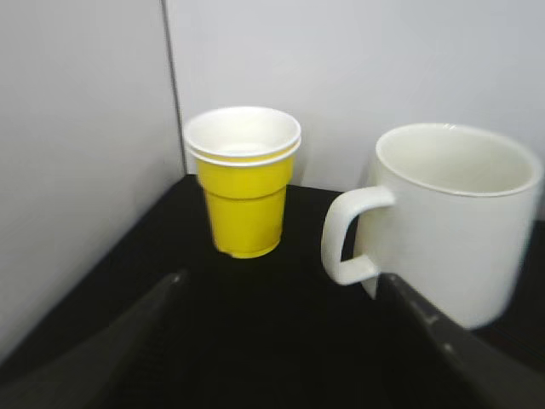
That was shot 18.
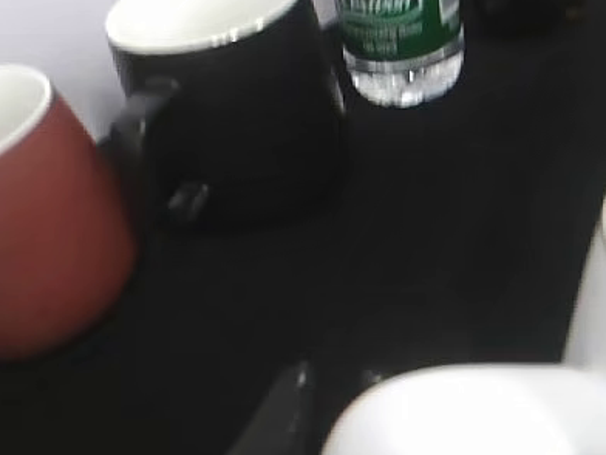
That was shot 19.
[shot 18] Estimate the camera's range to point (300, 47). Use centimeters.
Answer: Looks like 50.5cm.
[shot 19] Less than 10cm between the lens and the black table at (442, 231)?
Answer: No.
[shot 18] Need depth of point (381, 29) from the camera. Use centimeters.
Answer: Close to 46.7cm.
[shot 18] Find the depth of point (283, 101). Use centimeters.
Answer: Close to 54.2cm.
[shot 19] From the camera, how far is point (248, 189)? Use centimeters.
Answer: Point (248, 189) sits about 26.2cm away.
